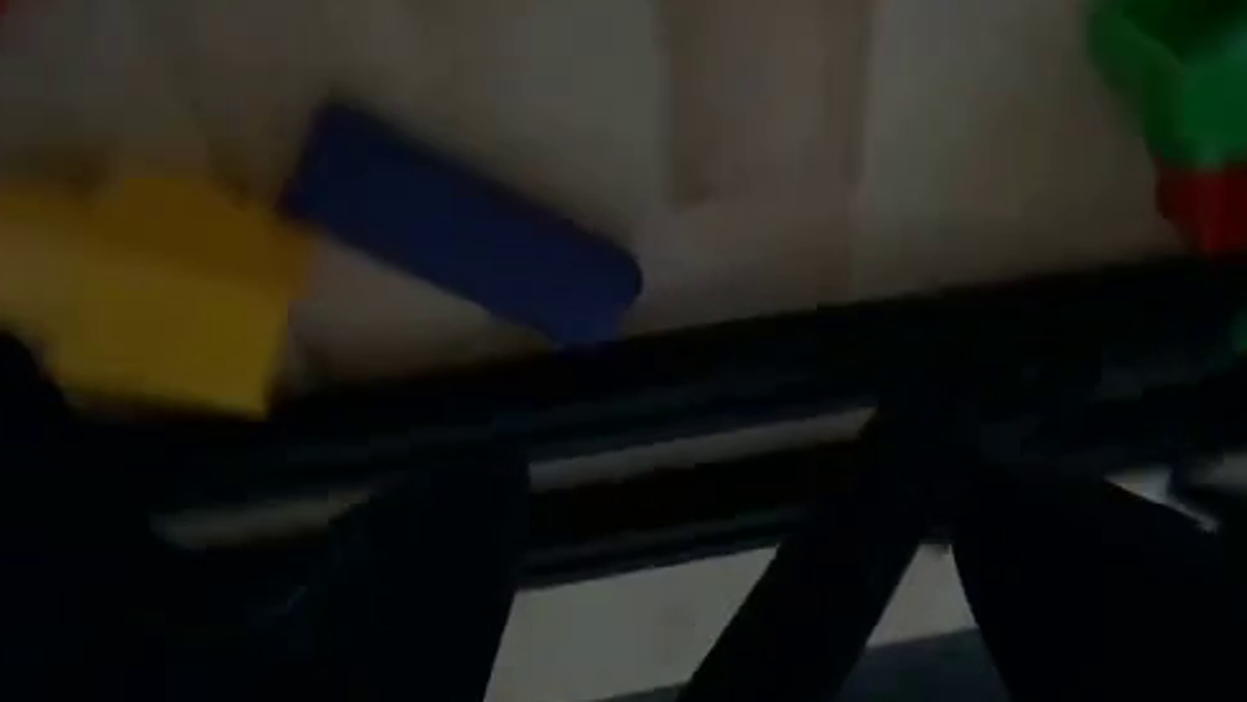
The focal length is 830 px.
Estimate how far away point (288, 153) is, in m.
0.166
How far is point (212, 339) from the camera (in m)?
0.157
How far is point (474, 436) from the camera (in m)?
0.202
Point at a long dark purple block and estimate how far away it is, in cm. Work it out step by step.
Location: (426, 217)
Endpoints: (306, 153), (622, 311)
Span in the image = sqrt((622 - 306)**2 + (311 - 153)**2) = 353 px
Real span ~ 7.4 cm
Distance from the camera = focal length * real span / span in the image = 830 * 7.4 / 353 = 17.4 cm
